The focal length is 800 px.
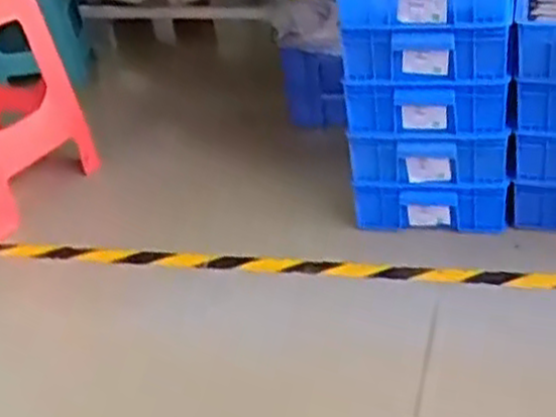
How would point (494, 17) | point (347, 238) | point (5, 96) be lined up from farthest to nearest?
1. point (5, 96)
2. point (347, 238)
3. point (494, 17)

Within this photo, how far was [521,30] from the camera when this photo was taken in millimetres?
1257

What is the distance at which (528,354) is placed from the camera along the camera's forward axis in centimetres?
128.7

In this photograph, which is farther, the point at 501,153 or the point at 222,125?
the point at 222,125

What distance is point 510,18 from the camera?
1.227 m

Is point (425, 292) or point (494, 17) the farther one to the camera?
point (425, 292)

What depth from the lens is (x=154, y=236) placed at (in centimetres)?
174.2

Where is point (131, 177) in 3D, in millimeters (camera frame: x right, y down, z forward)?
(-313, -69, 1806)

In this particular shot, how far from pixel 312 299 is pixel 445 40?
498 millimetres

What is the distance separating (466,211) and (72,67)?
1163 mm

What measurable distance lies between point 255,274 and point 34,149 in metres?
0.528

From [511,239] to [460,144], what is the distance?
207 millimetres

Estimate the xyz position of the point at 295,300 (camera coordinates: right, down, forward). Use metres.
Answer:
(0.032, 0.160, 1.420)

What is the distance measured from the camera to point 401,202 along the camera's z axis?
1459 mm

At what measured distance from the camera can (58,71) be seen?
5.319 feet

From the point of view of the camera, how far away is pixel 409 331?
1.362 m

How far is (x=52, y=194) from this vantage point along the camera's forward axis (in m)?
1.794

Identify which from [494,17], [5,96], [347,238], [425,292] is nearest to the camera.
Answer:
[494,17]

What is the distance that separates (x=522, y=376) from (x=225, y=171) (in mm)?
761

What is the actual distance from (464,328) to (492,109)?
374 millimetres

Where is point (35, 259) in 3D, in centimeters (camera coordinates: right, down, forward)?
(-43.2, 9.2, 153.5)

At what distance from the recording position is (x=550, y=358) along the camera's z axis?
1276 mm

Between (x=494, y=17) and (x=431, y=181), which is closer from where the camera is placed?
(x=494, y=17)
